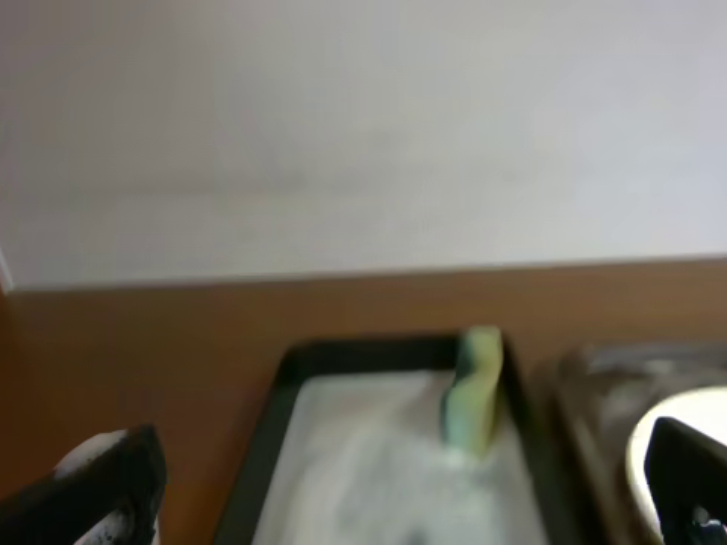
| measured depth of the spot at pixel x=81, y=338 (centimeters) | 57.0 |
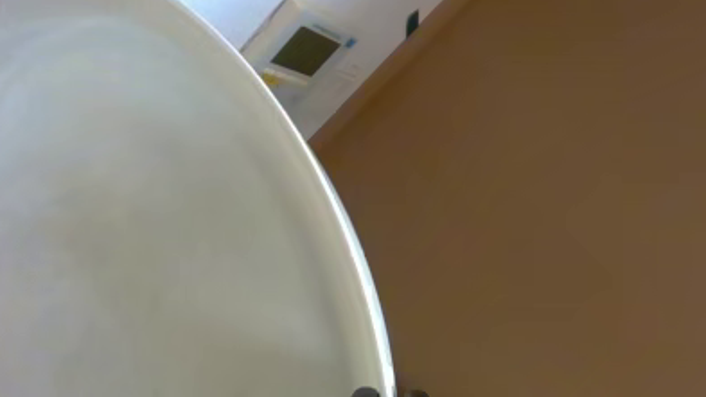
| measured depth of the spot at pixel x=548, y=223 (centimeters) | 69.8 |
